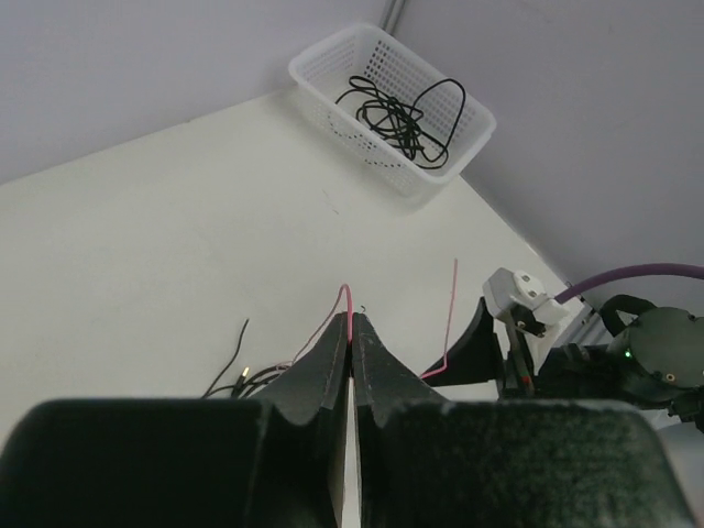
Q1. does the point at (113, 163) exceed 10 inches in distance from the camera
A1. Yep

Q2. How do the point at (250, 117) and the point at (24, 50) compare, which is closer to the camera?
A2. The point at (24, 50)

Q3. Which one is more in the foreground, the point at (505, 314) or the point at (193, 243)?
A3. The point at (505, 314)

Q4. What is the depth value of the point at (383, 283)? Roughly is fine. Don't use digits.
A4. Twenty-eight inches

